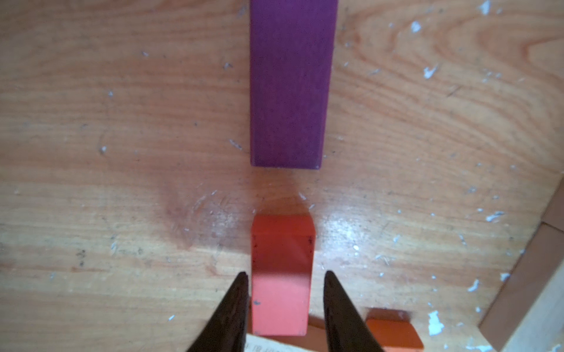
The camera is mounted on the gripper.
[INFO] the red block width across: 27 millimetres
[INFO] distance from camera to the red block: 89 millimetres
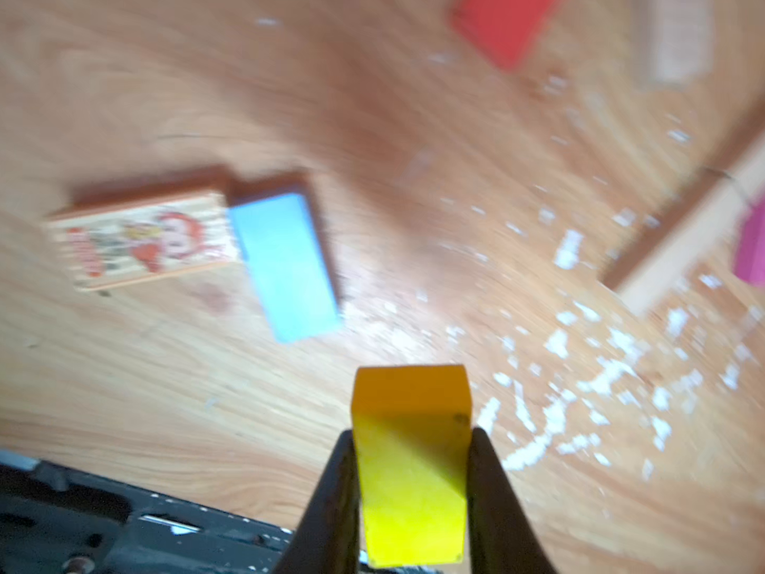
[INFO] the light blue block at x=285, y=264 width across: 31 millimetres
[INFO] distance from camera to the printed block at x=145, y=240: 134 millimetres
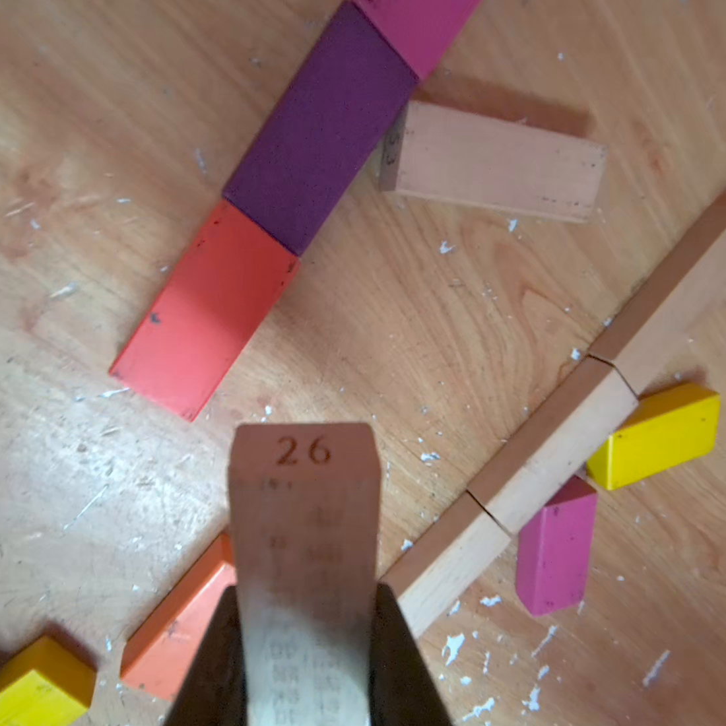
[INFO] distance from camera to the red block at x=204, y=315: 135 millimetres
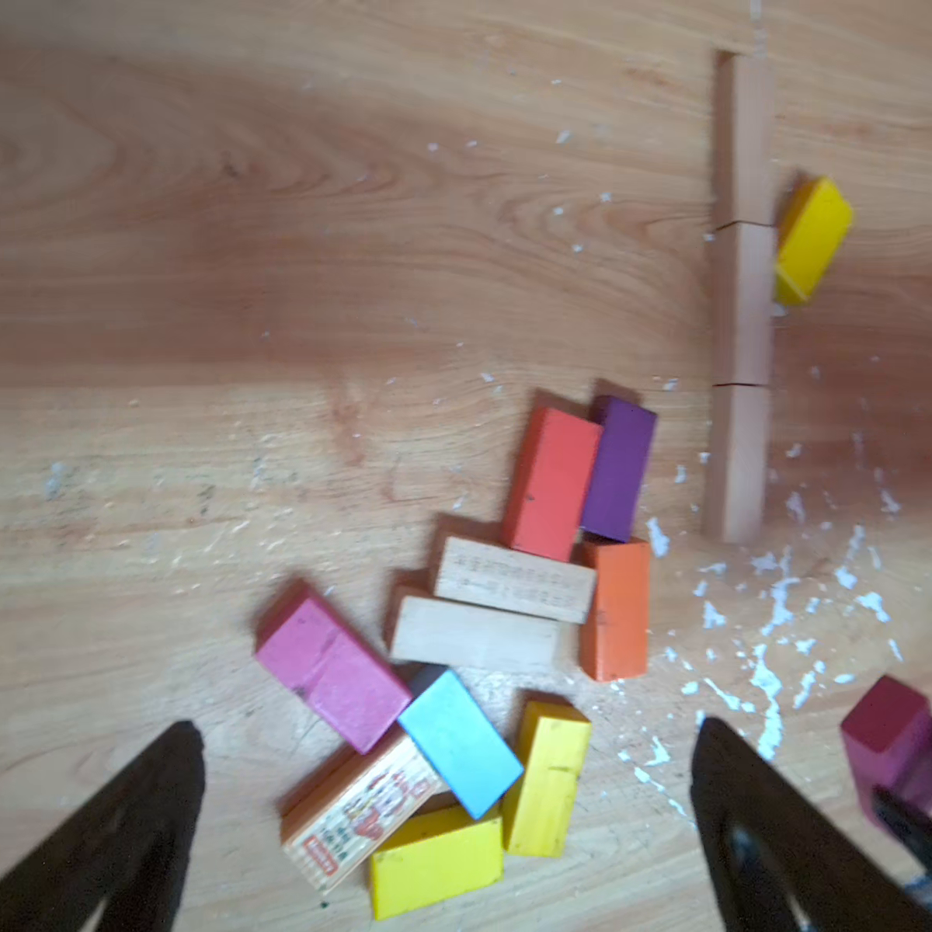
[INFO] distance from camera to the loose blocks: 225 millimetres
